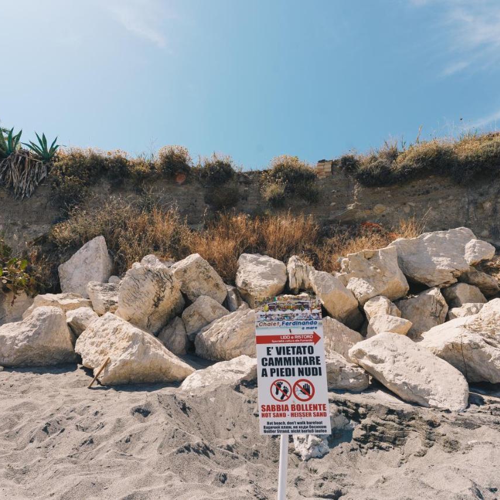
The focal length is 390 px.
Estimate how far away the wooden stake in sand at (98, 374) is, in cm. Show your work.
Edges: (109, 357), (87, 388)
Physical size ≈ 43.7 cm
Apparent size = √((109 - 87)² + (388 - 357)²) = 38 px
Distance from the camera = focal length × physical size / apparent size = 390 × 43.7 / 38 = 448.5 cm
